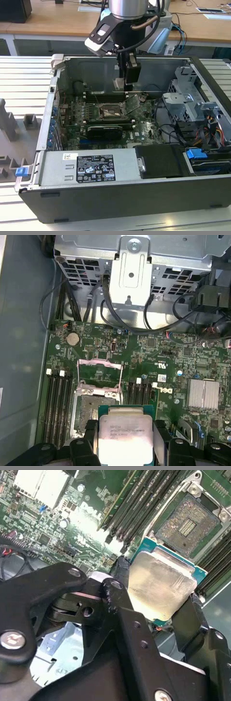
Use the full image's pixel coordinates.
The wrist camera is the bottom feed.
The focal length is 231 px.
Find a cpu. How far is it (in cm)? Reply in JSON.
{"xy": [160, 579], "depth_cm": 13.9}
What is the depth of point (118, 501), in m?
0.25
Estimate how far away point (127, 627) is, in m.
0.08
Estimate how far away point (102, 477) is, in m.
0.24
